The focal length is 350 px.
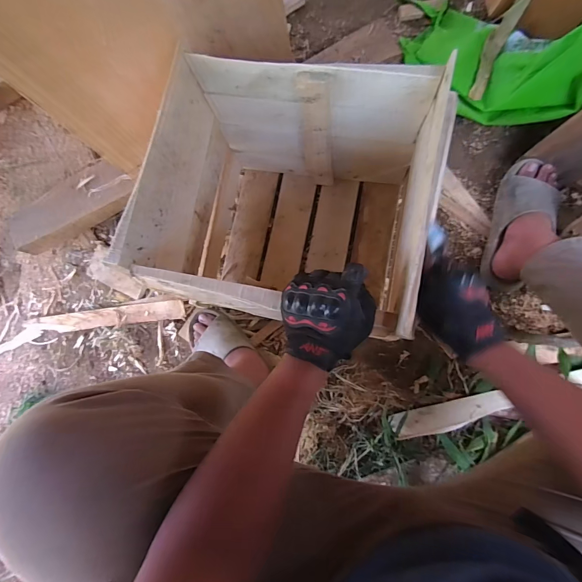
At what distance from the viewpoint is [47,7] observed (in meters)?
0.47

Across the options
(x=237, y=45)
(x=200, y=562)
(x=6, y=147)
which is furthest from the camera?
(x=6, y=147)

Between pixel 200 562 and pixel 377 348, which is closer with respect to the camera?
pixel 200 562

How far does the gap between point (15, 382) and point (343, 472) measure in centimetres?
99.3

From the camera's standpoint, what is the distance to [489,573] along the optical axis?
11.24 inches

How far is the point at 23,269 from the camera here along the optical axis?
102.2cm

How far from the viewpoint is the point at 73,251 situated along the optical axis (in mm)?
962

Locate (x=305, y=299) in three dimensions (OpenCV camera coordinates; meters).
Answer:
(0.017, 0.010, 0.427)

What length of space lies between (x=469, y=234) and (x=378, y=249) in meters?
0.22

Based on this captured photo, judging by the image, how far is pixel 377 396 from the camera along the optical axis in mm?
701

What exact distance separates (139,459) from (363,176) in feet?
2.37

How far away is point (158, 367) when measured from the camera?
0.87m

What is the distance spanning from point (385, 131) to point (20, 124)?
41.66 inches

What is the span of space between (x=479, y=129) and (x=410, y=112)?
0.39 meters

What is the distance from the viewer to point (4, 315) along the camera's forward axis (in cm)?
111.1

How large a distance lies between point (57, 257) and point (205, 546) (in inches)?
37.60

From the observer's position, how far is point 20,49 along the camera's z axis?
0.49 meters

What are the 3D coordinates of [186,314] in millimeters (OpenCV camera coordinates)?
(-255, 57, 862)

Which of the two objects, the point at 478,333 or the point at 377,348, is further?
the point at 377,348

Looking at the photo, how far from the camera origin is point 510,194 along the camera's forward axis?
2.532ft

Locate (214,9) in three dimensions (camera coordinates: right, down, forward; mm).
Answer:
(-126, -464, 579)

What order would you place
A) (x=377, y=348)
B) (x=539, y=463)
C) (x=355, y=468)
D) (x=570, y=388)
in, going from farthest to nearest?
(x=377, y=348) > (x=355, y=468) > (x=539, y=463) > (x=570, y=388)

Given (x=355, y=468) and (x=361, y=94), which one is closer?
(x=361, y=94)
